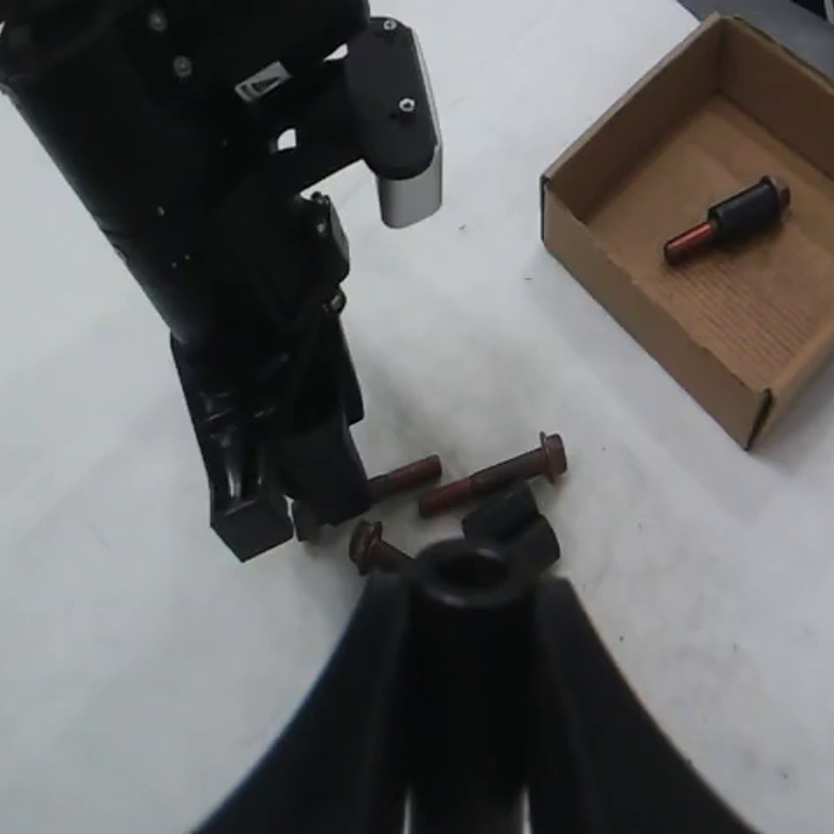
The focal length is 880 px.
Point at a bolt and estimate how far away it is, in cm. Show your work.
Position in the image: (546, 461)
Opposite edges: (434, 517), (563, 449)
Apparent size = √((563 - 434)² + (517 - 449)²) = 146 px
Real size ≈ 6.2 cm
Depth = focal length · real size / apparent size = 880 · 6.2 / 146 = 37.4 cm
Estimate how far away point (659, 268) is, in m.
0.41
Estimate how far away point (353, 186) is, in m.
0.45
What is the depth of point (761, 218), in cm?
40.5
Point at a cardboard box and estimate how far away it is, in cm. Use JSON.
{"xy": [742, 322], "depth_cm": 39.5}
